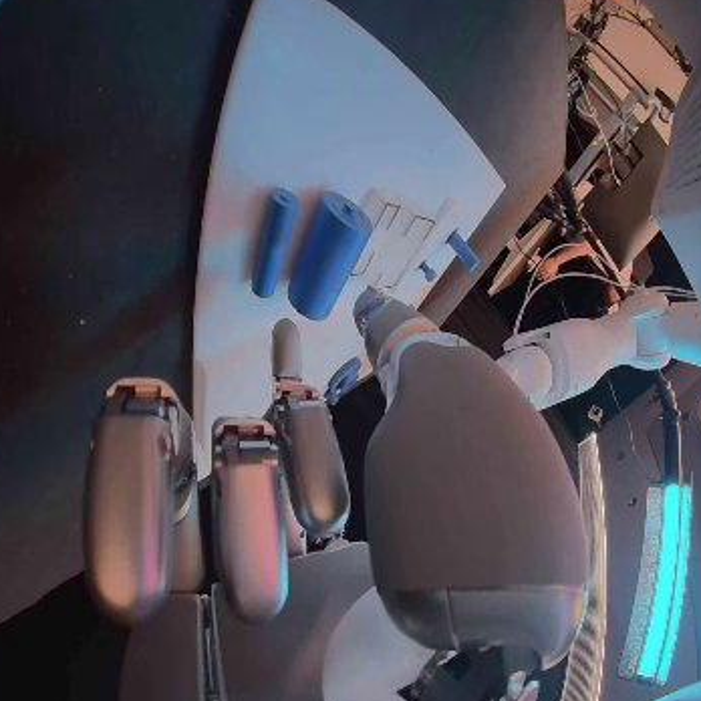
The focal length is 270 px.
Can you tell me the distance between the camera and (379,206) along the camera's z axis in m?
0.18

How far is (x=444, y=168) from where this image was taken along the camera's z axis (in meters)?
0.21

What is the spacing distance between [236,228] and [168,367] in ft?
0.30

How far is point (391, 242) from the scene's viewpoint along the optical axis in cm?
21.0

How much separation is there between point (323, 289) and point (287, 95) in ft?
0.29

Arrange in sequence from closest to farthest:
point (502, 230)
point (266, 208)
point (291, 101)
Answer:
point (291, 101) < point (266, 208) < point (502, 230)

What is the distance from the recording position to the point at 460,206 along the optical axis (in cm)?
27.9

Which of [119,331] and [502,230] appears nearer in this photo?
[119,331]

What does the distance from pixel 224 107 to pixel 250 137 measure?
1.6 centimetres

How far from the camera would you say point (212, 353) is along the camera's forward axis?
0.574ft

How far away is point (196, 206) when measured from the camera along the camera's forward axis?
0.348ft

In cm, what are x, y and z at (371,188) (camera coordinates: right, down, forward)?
(1.4, -8.9, 17.4)

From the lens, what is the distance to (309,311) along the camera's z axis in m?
0.17

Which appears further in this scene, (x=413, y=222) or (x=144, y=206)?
(x=413, y=222)

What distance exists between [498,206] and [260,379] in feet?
1.42

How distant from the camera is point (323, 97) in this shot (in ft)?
0.35

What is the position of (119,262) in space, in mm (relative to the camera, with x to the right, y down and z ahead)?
(-102, -34, 93)

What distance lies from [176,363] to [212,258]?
0.07 metres

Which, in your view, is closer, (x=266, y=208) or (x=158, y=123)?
(x=158, y=123)

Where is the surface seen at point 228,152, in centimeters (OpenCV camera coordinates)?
(-5.0, -6.7, 9.6)

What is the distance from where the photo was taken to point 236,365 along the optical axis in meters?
0.21

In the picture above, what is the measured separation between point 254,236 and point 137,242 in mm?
60

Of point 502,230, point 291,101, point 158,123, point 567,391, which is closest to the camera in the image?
point 158,123
